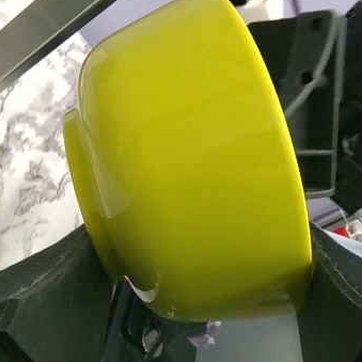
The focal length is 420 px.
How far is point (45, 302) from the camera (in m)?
0.09
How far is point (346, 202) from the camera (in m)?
0.36
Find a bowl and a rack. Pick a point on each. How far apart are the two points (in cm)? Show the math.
Bowl: pixel (186, 153), depth ~ 9.3 cm
Rack: pixel (69, 14), depth ~ 18.3 cm
Offset in the image plane ~ 8.8 cm
Depth offset = 18.3 - 9.3 = 9.0 cm
Straight-line distance = sqrt(offset in the image plane**2 + depth offset**2) = sqrt(8.8**2 + 9.0**2) = 12.6 cm
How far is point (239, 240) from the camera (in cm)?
9.7
